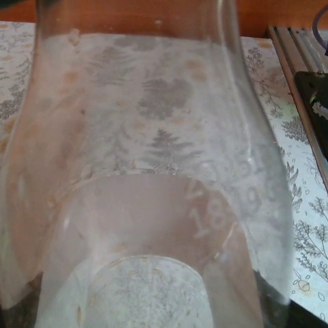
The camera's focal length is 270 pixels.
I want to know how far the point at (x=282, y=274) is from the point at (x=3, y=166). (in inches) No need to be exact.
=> 12 inches
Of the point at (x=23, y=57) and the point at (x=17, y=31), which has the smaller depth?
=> the point at (x=23, y=57)
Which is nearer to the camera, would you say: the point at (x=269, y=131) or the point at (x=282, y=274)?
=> the point at (x=282, y=274)
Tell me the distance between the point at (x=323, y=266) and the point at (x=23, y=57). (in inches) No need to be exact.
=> 22 inches
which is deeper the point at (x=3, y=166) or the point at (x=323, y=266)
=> the point at (x=3, y=166)
